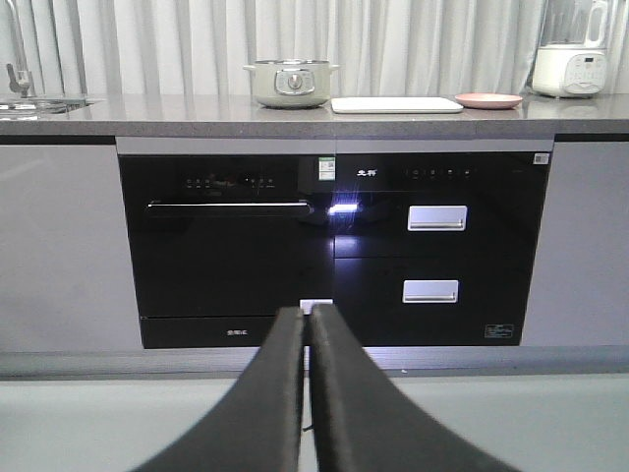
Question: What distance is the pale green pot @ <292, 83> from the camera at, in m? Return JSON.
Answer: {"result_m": 1.41}

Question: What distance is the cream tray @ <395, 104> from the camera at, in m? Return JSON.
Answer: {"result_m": 1.53}

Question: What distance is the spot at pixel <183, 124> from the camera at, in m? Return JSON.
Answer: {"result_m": 1.28}

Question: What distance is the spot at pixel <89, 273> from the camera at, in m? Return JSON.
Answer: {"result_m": 1.42}

